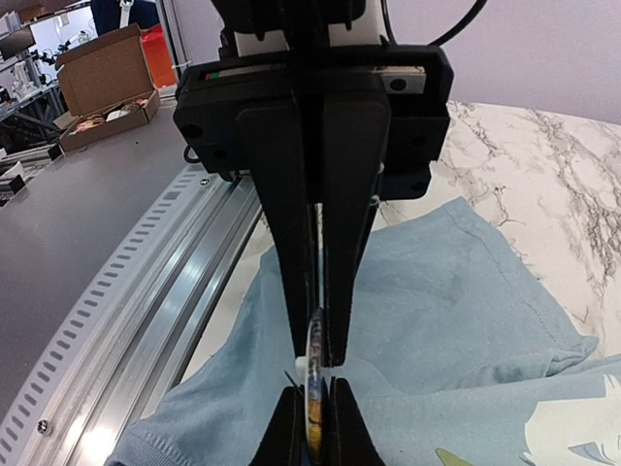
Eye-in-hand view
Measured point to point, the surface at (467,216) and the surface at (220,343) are 8.1 inches apart.
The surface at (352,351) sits 7.0 inches from the camera.
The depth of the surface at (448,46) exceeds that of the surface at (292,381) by 11.4 inches.
